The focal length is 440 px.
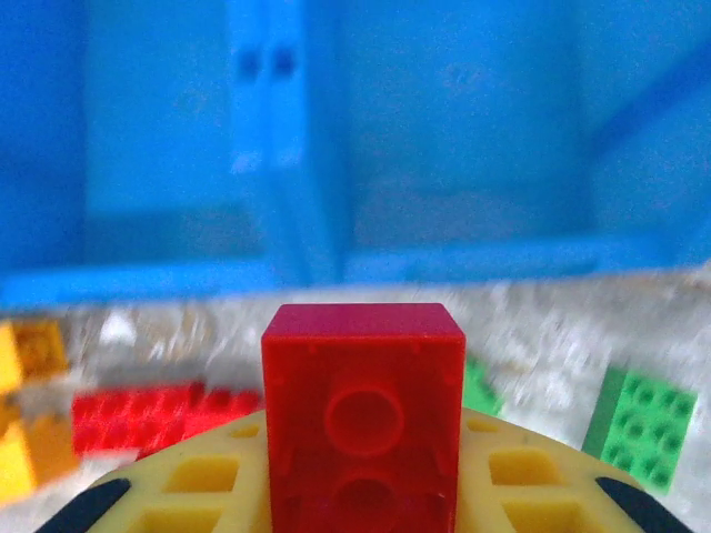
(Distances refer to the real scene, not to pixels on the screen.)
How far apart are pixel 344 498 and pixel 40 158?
0.814 feet

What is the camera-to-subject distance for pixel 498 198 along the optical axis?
8.90 inches

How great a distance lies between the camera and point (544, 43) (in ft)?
0.753

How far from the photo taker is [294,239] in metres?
0.157

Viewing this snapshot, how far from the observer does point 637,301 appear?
0.218 m

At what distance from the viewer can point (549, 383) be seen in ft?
0.719

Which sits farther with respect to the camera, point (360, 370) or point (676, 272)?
point (676, 272)

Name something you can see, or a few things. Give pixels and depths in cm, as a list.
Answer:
- red brick (362,411): 6.2 cm
- divider (278,167): 12.7 cm

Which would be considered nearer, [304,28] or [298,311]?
[298,311]

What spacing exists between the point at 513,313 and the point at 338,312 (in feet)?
0.572

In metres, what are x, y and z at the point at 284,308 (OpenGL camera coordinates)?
(-0.012, -0.007, -0.075)

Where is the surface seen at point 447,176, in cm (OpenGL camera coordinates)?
(4.8, 4.8, -23.0)

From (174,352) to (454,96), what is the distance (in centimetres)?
20.7

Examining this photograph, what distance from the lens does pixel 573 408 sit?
217 millimetres

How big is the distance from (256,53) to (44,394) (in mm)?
230

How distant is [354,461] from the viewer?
6.3cm

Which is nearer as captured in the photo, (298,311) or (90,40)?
(298,311)

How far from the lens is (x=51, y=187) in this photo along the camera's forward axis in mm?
230
